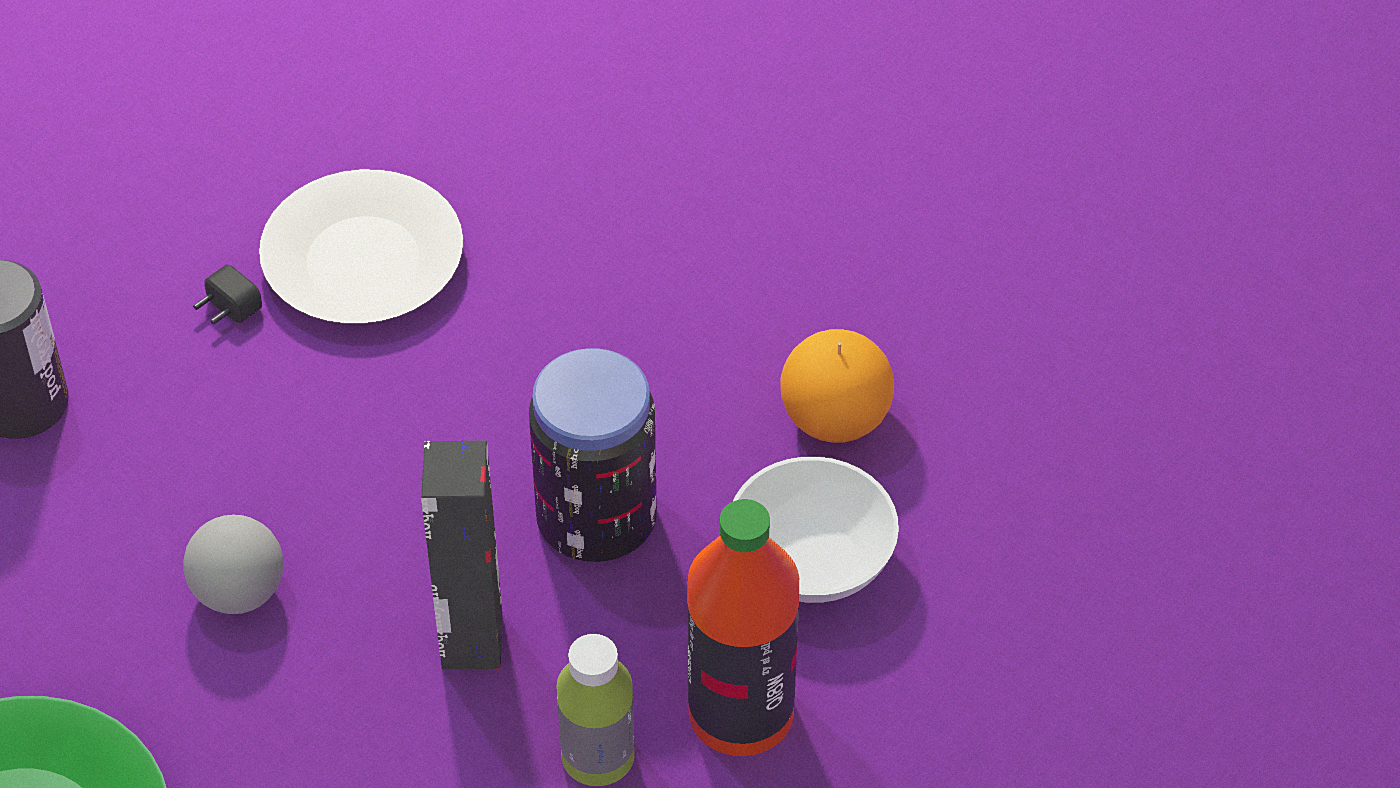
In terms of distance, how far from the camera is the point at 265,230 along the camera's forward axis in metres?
2.236

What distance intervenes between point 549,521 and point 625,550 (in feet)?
0.184

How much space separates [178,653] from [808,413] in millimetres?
452

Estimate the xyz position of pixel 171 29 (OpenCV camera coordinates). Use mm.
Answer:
(-410, -283, 2389)

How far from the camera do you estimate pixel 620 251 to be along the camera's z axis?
88.54 inches

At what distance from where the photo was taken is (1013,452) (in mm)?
2136

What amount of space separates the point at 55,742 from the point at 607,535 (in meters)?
0.382

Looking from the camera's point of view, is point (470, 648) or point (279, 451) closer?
point (470, 648)

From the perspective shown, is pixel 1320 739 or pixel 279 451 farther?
pixel 279 451

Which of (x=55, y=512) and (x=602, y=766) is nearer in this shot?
(x=602, y=766)

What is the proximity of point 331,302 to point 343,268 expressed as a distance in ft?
0.120

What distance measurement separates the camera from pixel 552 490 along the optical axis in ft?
6.640

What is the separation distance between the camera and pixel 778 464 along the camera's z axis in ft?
6.820

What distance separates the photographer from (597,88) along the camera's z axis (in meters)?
2.350

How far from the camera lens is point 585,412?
198.2 cm

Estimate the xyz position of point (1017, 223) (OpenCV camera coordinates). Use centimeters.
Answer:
(23.4, -12.5, 226.6)

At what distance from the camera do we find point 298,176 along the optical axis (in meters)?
2.294
